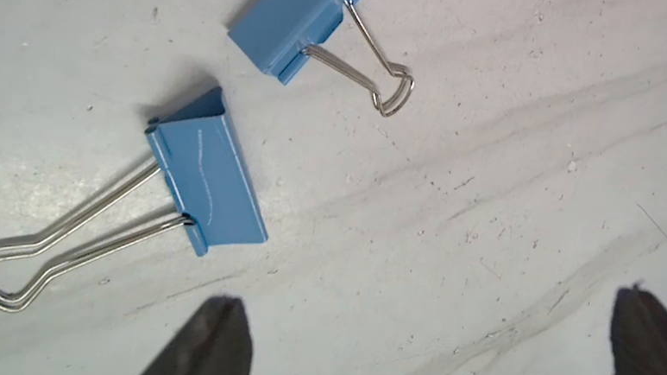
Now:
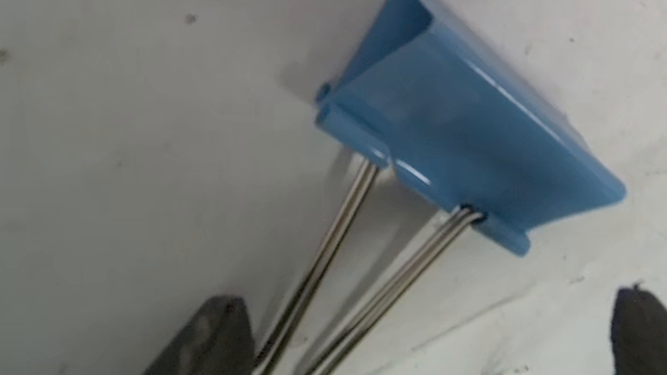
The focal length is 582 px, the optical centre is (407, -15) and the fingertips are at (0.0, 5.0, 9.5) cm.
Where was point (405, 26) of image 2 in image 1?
[208, 109]
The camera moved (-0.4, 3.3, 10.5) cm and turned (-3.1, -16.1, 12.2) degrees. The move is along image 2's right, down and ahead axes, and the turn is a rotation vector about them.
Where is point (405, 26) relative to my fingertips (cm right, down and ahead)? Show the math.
In image 1: (208, 109)
Lens distortion: small, but non-square pixels can throw off triangulation
Depth ≈ 9.1 cm
Right of the camera = (x − centre x) × depth ÷ focal length = (405 − 407) × 9.1 ÷ 582 = 0.0 cm
Down from the camera = (y − centre y) × depth ÷ focal length = (26 − (-15)) × 9.1 ÷ 582 = 0.6 cm
Offset = (right, down, depth) − fingertips = (0.0, 0.6, 9.1) − (0.0, 5.0, 9.5) = (0.0, -4.4, -0.4) cm
Would closing now pinch that exact spot? no
